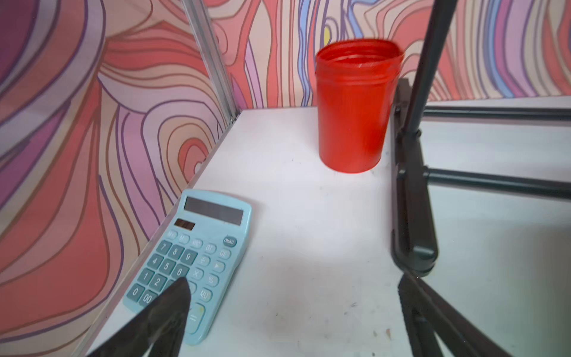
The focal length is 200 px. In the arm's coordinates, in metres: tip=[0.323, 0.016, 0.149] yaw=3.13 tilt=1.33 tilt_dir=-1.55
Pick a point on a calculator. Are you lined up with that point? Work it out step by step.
Calculator: at (198, 256)
Spot straight below the gripper: (303, 351)
Offset right in the picture: about -0.120 m
Offset up in the picture: about 0.082 m
Picture right, in the arm's axes = (cos(yaw), sin(yaw)) = (cos(3.13), sin(3.13)) = (-1.000, 0.012)
Picture up, in the arm's axes = (-sin(yaw), cos(yaw)) = (-0.012, -1.000)
Move = offset right * picture right + offset up * picture up = -0.120 * (-1.000, 0.012) + 0.082 * (-0.012, -1.000) = (0.119, -0.083) m
Target = tip + move = (0.323, 0.016) + (0.119, -0.083) = (0.442, -0.067) m
Distance to move = sqrt(0.119^2 + (-0.083)^2) = 0.145 m
Lined up (within 0.02 m)? 0.145 >= 0.02, so no
